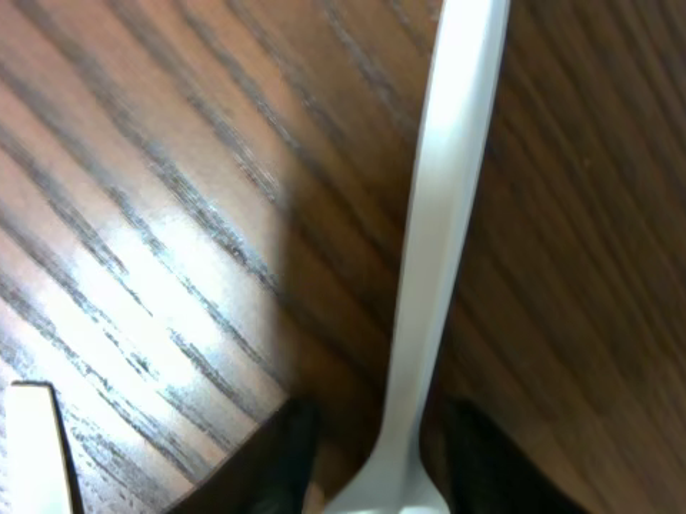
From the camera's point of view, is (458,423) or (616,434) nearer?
(458,423)

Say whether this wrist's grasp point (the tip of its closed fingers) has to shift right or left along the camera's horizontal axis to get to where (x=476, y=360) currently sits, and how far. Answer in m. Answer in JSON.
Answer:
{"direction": "right", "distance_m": 0.023}

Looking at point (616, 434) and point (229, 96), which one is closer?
point (229, 96)

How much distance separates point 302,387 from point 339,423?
0.01m

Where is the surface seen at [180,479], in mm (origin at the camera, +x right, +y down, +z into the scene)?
(-36, 49, 104)

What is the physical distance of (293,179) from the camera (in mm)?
85

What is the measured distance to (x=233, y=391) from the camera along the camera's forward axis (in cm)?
9.8

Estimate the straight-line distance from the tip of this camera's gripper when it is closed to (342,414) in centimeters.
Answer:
0.7

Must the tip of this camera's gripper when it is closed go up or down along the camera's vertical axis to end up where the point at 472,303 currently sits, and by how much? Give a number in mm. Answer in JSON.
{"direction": "up", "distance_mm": 24}

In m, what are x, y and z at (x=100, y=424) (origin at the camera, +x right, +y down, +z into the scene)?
(-0.050, 0.035, 0.099)

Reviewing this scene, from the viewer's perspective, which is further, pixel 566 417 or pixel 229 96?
pixel 566 417

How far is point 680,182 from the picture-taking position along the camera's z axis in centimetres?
8.6

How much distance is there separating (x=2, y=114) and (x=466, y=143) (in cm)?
7.9

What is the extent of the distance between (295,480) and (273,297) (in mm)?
33

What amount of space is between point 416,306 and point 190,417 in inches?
2.09

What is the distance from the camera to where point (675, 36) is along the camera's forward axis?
0.257 feet

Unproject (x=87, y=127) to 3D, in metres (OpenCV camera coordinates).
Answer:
(-0.044, -0.022, 0.082)

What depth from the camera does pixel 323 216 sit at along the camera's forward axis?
0.284 ft

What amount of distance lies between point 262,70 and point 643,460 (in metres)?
0.12

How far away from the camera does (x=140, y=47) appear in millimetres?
79

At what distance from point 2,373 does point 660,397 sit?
14.0 cm

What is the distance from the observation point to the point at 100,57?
0.08 metres

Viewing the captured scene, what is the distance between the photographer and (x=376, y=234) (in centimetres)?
8.8

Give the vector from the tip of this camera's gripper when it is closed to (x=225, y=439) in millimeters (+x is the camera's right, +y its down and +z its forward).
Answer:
(-31, 6, 6)

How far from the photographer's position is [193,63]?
79 millimetres
